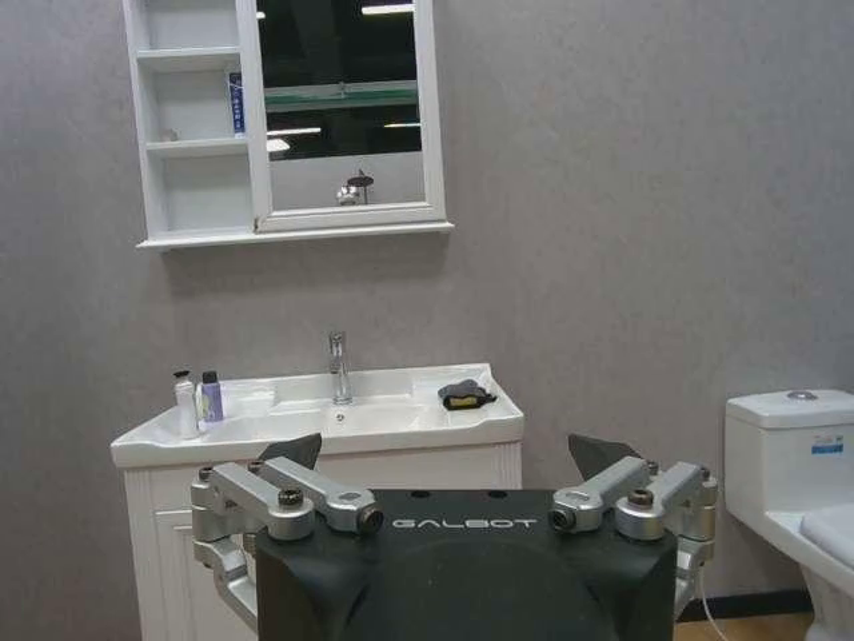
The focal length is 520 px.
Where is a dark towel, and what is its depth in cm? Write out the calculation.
Pixel: (465, 395)
Endpoints: (441, 402), (486, 389)
Span in the image = √((486 - 441)² + (402 - 389)²) = 47 px
Real span ≈ 11.1 cm
Depth = focal length · real span / span in the image = 520 · 11.1 / 47 = 122.8 cm
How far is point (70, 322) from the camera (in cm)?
137.9
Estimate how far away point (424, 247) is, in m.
1.374
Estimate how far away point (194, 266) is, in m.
1.372
